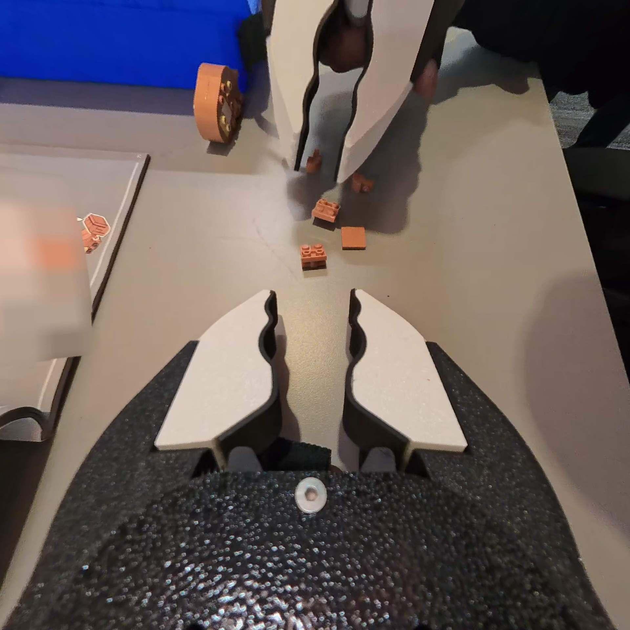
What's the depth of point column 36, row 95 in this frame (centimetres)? 22 centimetres
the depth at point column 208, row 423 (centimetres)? 7 centimetres
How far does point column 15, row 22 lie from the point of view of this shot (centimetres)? 19 centimetres
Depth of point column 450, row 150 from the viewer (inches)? 8 inches
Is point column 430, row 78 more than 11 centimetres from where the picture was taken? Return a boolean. True
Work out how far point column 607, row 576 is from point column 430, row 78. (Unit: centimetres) 26 centimetres
